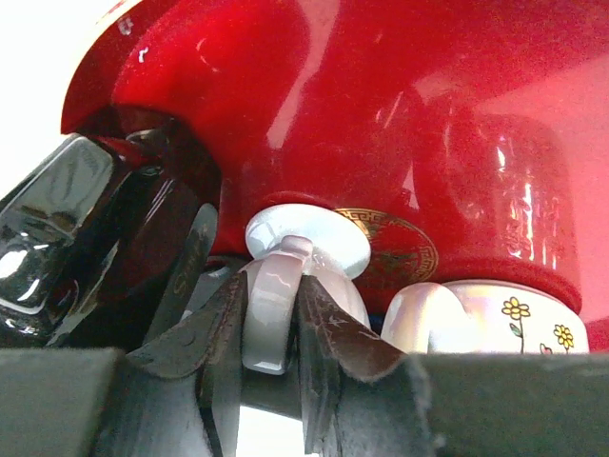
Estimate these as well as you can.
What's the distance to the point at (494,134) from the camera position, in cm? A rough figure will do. Roughly 14 centimetres.
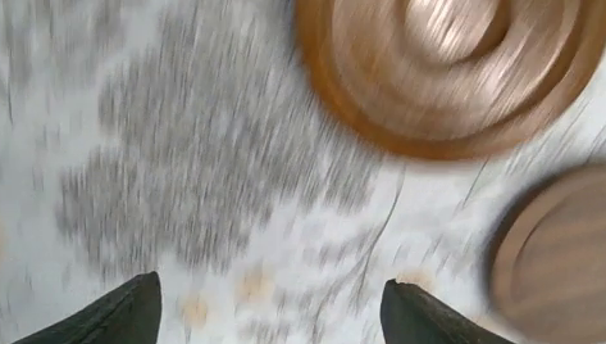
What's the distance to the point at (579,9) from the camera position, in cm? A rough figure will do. Roughly 20 centimetres.
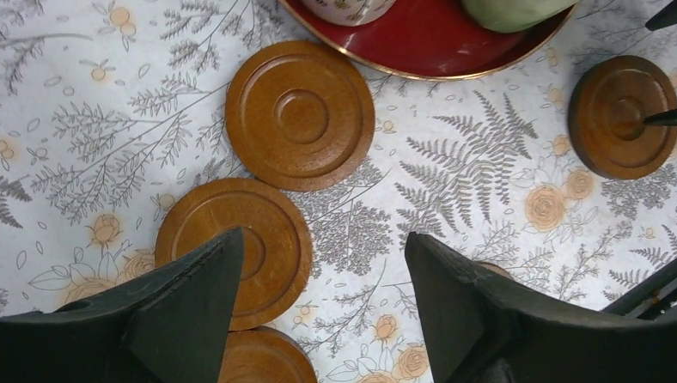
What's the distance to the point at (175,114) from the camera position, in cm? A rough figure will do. Roughly 26 centimetres.
